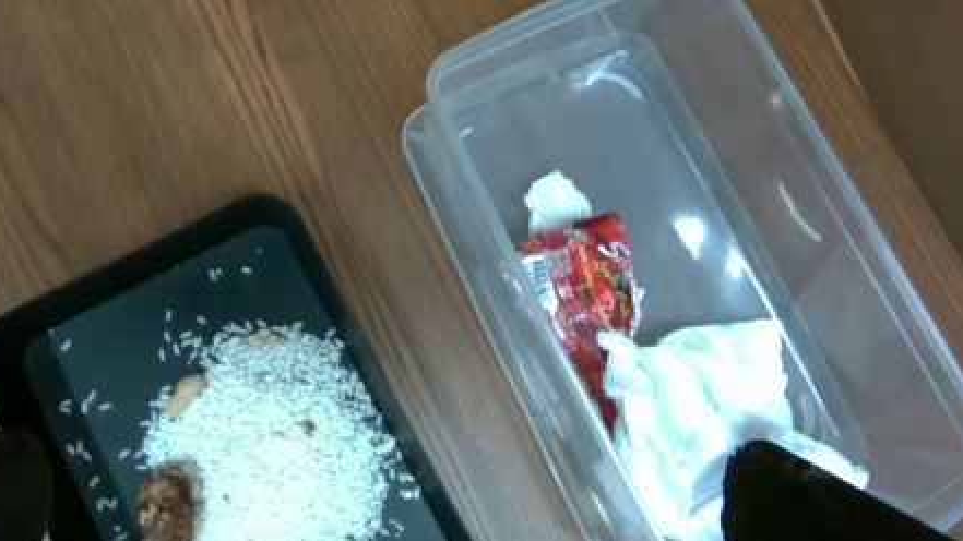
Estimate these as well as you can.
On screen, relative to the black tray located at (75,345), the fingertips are lower.
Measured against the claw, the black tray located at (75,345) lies left.
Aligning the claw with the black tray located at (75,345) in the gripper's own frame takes 18.1 cm left and 17.0 cm down.
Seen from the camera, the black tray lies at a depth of 40.3 cm.
